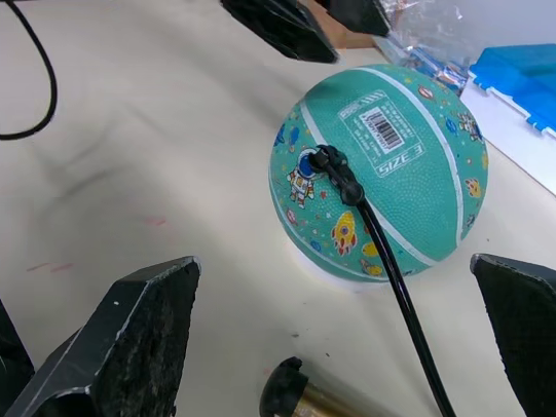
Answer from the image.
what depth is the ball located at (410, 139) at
257 millimetres

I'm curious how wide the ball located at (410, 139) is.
160 millimetres

